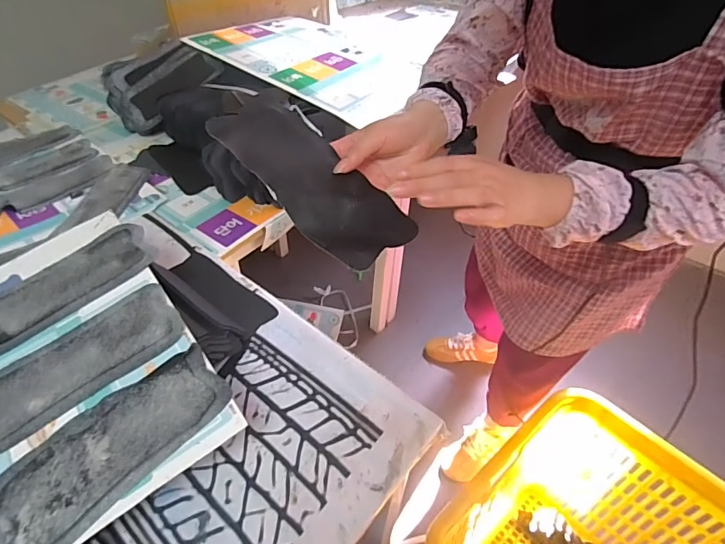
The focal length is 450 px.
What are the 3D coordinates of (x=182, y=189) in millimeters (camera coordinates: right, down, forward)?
(-361, -165, 858)

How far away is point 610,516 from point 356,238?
1087mm

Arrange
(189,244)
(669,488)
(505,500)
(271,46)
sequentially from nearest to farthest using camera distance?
(189,244)
(669,488)
(271,46)
(505,500)

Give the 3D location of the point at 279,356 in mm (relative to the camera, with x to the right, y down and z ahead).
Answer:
(-109, 110, 573)

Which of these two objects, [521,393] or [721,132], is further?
[521,393]

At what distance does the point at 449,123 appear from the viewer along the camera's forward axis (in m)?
0.545

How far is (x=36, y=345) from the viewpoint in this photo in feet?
1.551

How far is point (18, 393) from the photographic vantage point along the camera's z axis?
1.416 feet

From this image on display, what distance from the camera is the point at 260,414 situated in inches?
20.27

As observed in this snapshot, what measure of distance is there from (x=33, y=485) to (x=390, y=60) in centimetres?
106.9

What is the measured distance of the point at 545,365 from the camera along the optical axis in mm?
957

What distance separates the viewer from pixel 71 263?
54.7 centimetres

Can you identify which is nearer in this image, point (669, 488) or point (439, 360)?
point (669, 488)

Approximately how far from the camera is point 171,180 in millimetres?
881

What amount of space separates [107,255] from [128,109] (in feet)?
1.992

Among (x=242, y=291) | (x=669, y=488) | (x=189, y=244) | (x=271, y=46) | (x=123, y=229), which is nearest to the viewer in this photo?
(x=123, y=229)

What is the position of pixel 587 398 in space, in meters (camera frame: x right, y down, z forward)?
(0.466, 0.264, 0.993)

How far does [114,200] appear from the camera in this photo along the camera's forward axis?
805 millimetres

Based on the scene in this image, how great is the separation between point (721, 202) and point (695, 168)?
4.1cm

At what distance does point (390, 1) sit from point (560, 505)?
79.55 inches

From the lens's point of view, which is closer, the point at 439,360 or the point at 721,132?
the point at 721,132

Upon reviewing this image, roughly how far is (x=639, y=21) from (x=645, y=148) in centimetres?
14.2

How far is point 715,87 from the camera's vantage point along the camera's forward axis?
1.568 ft
